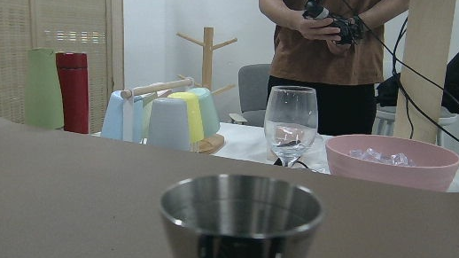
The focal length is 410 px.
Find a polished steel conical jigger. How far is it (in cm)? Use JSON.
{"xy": [249, 216], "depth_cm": 14.1}
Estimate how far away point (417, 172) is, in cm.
56.7
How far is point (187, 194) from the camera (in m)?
0.137
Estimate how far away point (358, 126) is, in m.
1.393
